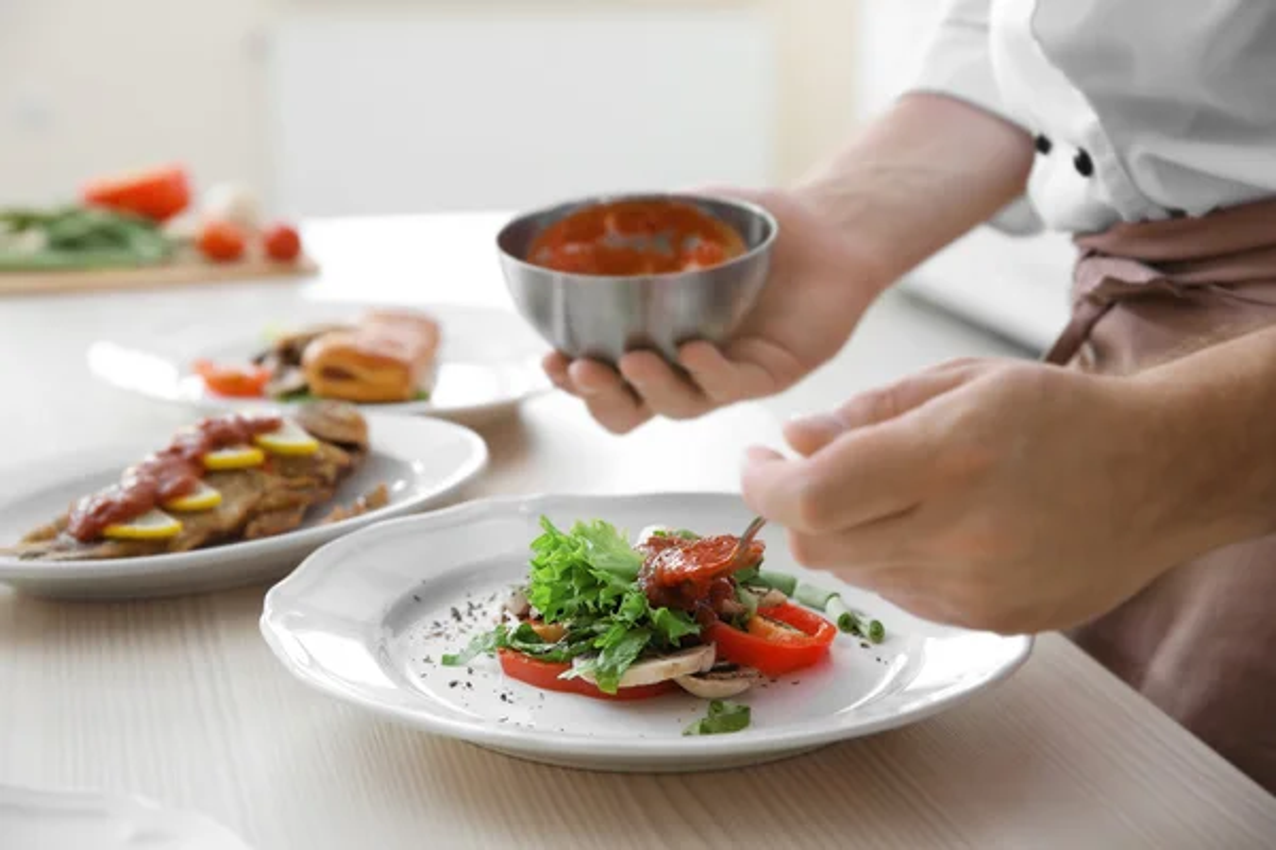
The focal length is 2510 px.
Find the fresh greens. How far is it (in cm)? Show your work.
Pixel: (588, 606)
Edge pixels: (445, 657), (694, 621)
Span in the image = sqrt((694 - 445)^2 + (657 - 621)^2) = 252 px
Real span: about 9.2 cm
Depth = focal length * real span / span in the image = 2510 * 9.2 / 252 = 91.6 cm
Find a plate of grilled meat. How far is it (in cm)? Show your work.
Pixel: (339, 362)
Edge pixels: (92, 362), (543, 353)
Span in the image = sqrt((543 - 92)^2 + (362 - 353)^2) = 451 px
Real span: about 23.8 cm
Depth = focal length * real span / span in the image = 2510 * 23.8 / 451 = 132.5 cm
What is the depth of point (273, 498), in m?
1.072
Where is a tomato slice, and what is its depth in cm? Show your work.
Pixel: (568, 685)
Edge pixels: (500, 664), (675, 689)
Span in the image = sqrt((675 - 500)^2 + (689 - 664)^2) = 177 px
Real span: about 6.3 cm
Depth = focal length * real span / span in the image = 2510 * 6.3 / 177 = 89.3 cm
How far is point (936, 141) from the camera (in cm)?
120.5
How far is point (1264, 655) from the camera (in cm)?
102.7
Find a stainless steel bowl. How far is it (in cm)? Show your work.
Pixel: (639, 296)
Edge pixels: (515, 298), (766, 275)
Span in the image = sqrt((766 - 515)^2 + (298 - 275)^2) = 252 px
Real span: about 10.2 cm
Depth = focal length * real span / span in the image = 2510 * 10.2 / 252 = 101.6 cm
